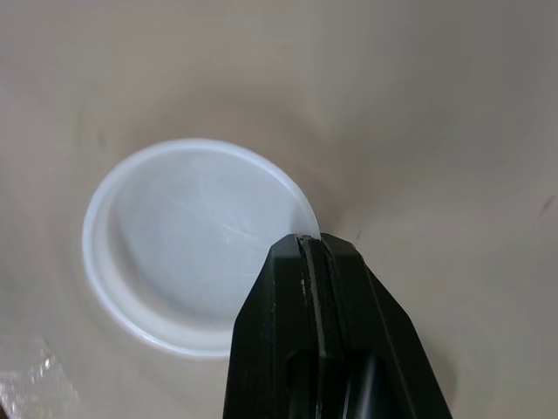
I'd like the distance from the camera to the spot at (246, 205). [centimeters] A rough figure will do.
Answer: I'd estimate 10cm.
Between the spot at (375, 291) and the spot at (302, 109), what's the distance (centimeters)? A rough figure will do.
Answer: My estimate is 6cm.
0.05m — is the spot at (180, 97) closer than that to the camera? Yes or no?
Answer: no
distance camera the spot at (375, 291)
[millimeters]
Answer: Its depth is about 66mm.
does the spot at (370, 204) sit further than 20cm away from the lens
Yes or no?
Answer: no
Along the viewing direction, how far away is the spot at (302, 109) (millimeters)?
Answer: Depth: 101mm.
